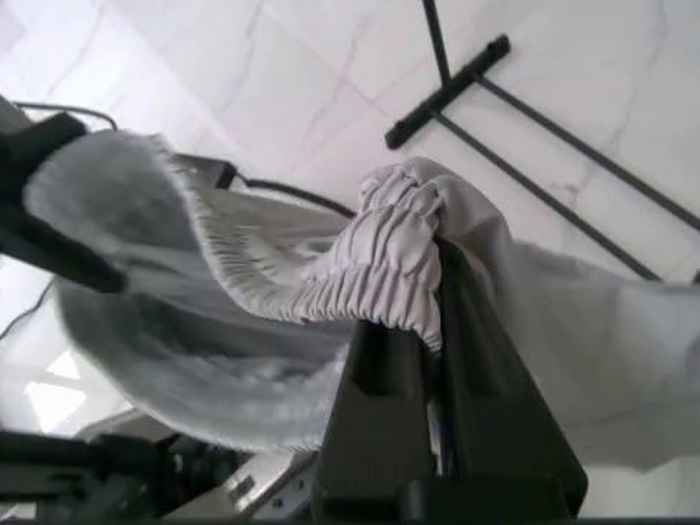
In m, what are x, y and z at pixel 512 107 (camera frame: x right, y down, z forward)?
(0.394, -0.376, 1.113)

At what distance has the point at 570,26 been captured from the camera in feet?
3.75

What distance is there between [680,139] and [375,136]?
695 mm

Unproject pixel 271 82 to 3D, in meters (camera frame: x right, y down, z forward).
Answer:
(-0.234, -0.544, 1.430)

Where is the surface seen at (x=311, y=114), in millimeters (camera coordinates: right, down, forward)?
(-107, -416, 1328)

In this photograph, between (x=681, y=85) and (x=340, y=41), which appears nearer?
(x=681, y=85)

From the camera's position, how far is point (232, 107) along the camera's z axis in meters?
1.45

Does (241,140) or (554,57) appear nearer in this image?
(554,57)

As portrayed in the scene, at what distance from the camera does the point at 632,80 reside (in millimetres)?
1035

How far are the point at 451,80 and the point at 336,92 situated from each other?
0.34m

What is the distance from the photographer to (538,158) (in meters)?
1.04

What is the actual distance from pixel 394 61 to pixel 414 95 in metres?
0.14

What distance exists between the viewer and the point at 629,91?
1028 millimetres

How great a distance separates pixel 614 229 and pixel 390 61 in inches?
29.62

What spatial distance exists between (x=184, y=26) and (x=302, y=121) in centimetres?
72.8

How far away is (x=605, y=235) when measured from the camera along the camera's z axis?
3.046ft

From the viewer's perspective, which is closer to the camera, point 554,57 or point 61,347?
point 554,57

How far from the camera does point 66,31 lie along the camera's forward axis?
1951 millimetres

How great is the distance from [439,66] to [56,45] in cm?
166.5

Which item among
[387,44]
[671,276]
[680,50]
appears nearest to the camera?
[671,276]

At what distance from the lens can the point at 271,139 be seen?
134.2 centimetres

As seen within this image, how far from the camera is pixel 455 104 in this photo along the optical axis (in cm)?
117.4

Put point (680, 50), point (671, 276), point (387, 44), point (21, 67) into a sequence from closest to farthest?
point (671, 276)
point (680, 50)
point (387, 44)
point (21, 67)
